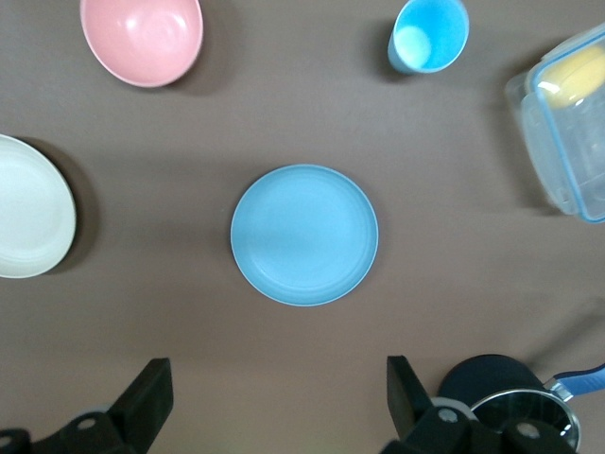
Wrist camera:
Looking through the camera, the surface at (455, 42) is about 40 centimeters away.
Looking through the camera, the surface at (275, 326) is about 55 centimeters away.
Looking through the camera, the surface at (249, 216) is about 50 centimeters away.
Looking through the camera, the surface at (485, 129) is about 47 centimeters away.
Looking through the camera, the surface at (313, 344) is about 56 centimeters away.
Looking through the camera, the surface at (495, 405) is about 48 centimeters away.
